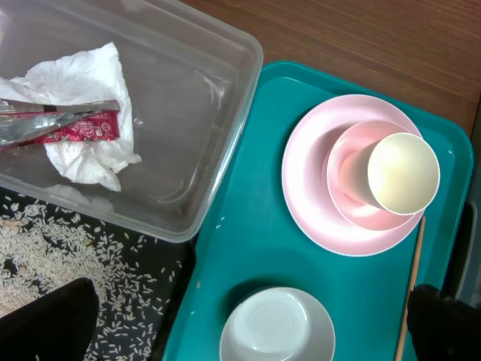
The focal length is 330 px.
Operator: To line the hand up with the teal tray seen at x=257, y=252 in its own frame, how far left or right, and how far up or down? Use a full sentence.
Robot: The alignment correction needed for the teal tray seen at x=257, y=252 in the gripper's own frame is 0.2 cm to the right and 16.6 cm down.
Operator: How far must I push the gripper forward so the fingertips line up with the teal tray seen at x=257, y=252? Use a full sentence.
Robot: In the gripper's forward direction, the gap from the tips to the teal tray seen at x=257, y=252 measures 23.1 cm.
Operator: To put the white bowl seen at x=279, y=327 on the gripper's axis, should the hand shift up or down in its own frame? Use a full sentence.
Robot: For pointing at the white bowl seen at x=279, y=327, the required vertical shift in the gripper's frame is down.
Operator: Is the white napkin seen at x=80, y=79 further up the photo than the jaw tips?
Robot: Yes.
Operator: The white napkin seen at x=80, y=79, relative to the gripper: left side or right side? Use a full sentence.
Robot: Measured against the claw, the white napkin seen at x=80, y=79 lies left.
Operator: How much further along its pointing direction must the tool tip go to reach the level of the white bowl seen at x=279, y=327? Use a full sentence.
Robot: Measured along the approach axis, the fingertips are short of the white bowl seen at x=279, y=327 by 19.1 cm.
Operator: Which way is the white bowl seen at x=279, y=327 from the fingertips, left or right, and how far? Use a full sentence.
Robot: Measured sideways from the fingers, the position of the white bowl seen at x=279, y=327 is 2.8 cm to the right.
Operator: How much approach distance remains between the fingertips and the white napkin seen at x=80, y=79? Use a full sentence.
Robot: For the fingertips to be even with the white napkin seen at x=80, y=79, the arm must advance 25.9 cm.
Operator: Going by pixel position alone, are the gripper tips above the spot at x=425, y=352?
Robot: Yes.
